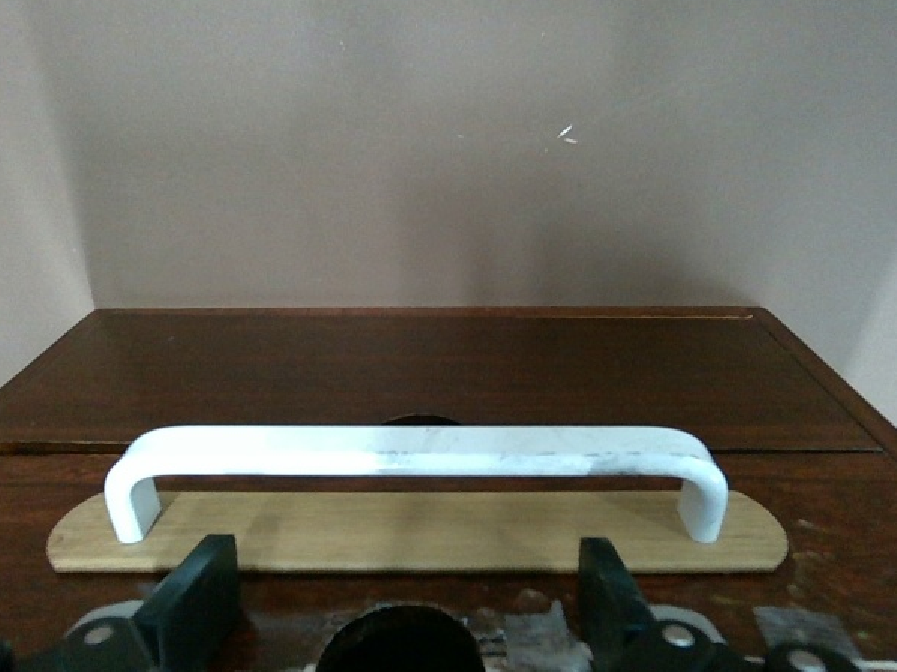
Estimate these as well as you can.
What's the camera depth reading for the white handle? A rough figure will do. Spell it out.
Six inches
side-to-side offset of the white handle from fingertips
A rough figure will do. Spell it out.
Two inches to the left
